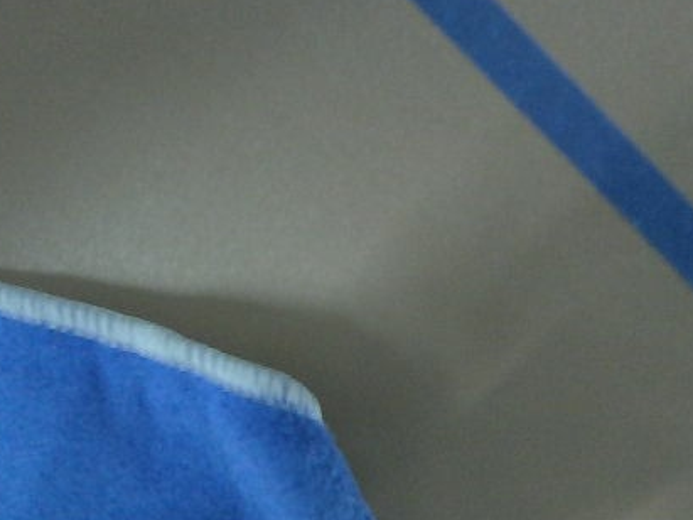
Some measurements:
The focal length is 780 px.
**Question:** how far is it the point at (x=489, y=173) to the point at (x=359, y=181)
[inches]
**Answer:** 1.0in

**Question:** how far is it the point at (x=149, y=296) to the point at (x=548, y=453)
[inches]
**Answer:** 3.5in

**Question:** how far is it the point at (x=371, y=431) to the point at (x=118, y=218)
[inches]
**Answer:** 2.7in

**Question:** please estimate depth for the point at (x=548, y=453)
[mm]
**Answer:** 163mm

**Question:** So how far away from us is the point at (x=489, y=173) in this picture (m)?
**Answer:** 0.149m

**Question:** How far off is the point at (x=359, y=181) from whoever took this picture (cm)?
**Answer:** 15.1cm

